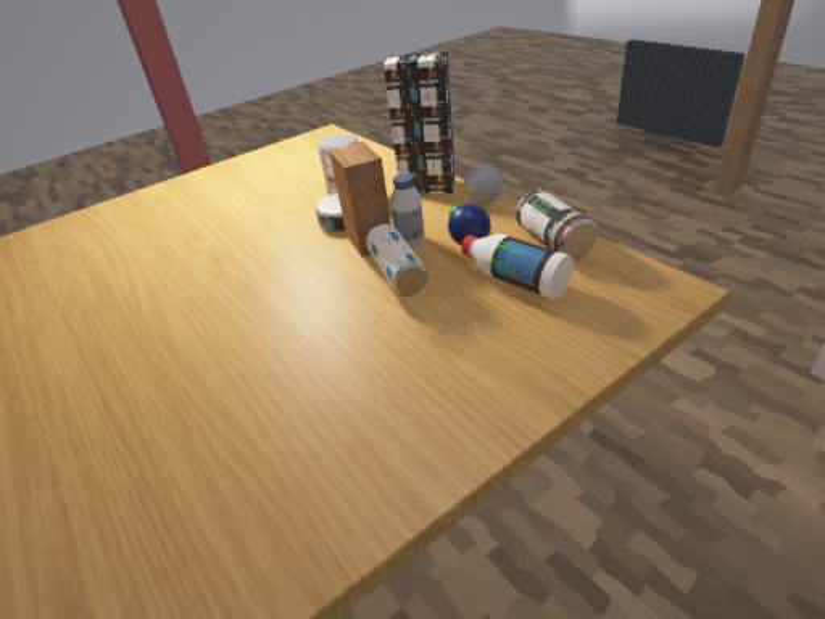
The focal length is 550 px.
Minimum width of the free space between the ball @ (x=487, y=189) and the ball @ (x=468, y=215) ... 3.0 inches
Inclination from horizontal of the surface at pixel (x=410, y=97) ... 90 degrees
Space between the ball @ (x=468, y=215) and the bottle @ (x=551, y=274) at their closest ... 0.3 inches
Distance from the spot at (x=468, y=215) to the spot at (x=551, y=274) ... 7.2 inches
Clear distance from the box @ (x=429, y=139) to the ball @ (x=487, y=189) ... 1.5 inches
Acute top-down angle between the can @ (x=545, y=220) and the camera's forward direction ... 19 degrees
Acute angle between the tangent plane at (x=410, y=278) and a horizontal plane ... 89 degrees
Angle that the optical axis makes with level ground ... 37 degrees
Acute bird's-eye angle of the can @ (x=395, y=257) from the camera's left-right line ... 70 degrees
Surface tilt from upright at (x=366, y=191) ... 0 degrees
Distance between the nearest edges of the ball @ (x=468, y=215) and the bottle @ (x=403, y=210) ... 1.6 inches
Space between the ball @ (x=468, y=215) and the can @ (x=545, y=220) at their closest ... 1.8 inches
